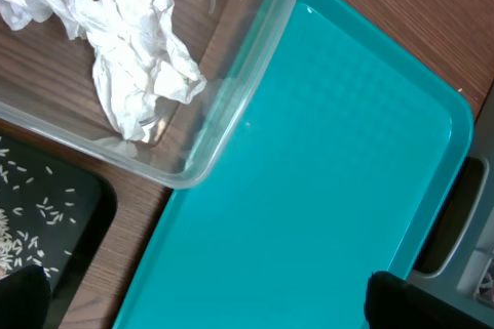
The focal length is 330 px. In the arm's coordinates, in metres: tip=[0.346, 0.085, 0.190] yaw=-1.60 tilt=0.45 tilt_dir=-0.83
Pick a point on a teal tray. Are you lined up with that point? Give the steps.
Teal tray: pixel (308, 214)
Spot straight below the gripper: (130, 171)
Error right in the picture ≈ 0.180 m
Error up in the picture ≈ -0.052 m
Picture right, in the arm's axes = (cos(yaw), sin(yaw)) = (cos(-1.60), sin(-1.60)) = (-0.029, -1.000)
Picture up, in the arm's axes = (-sin(yaw), cos(yaw)) = (1.000, -0.029)
Move = error right * picture right + error up * picture up = 0.180 * (-0.029, -1.000) + (-0.052) * (1.000, -0.029) = (-0.057, -0.178) m
New position = tip + move = (0.346, 0.085) + (-0.057, -0.178) = (0.289, -0.093) m
Distance to move = sqrt((-0.057)^2 + (-0.178)^2) = 0.187 m
Lined up (within 0.02 m)? 0.187 >= 0.02, so no
